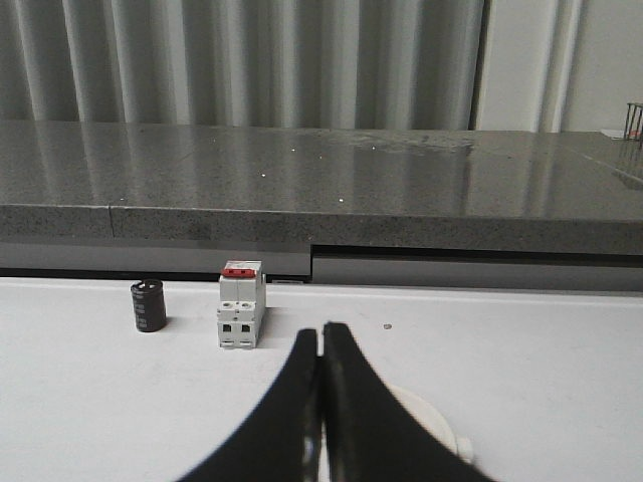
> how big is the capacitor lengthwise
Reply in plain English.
Somewhere around 0.052m.
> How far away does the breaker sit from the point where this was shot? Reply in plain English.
The camera is 0.465m from the breaker.
